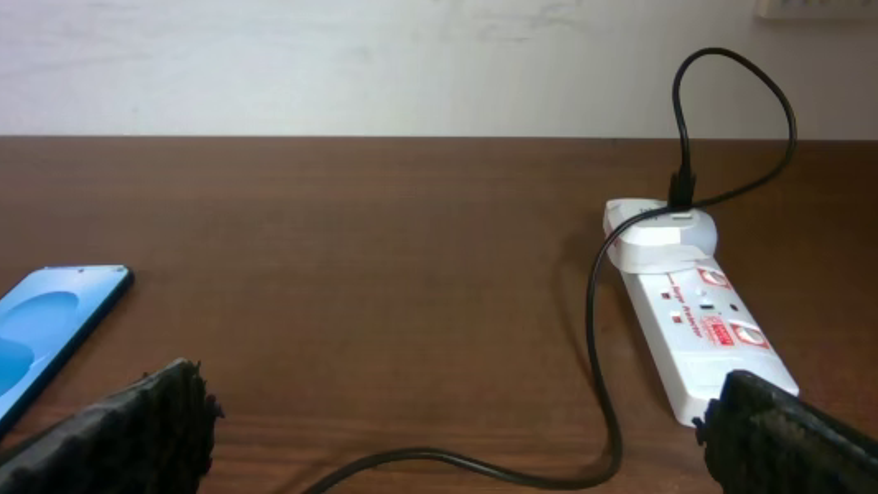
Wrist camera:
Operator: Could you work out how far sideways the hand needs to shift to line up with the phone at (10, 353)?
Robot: Left by 0.272 m
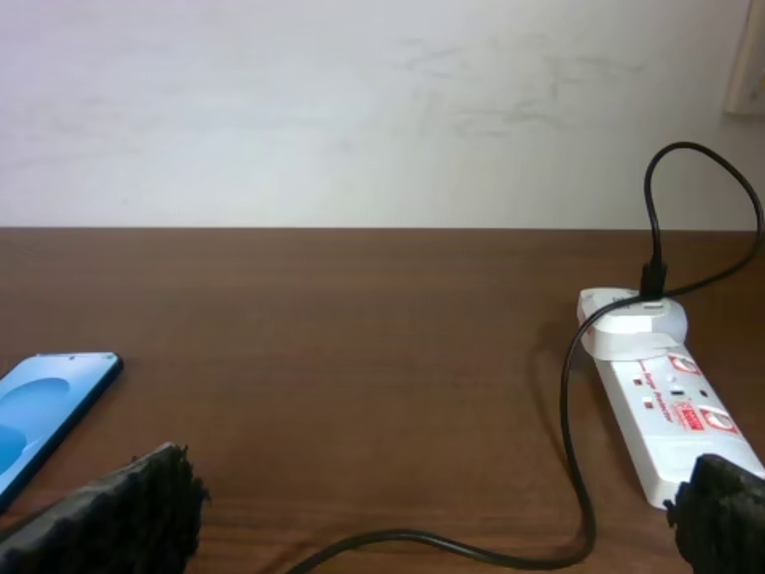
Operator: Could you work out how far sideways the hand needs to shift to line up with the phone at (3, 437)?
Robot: Left by 0.272 m
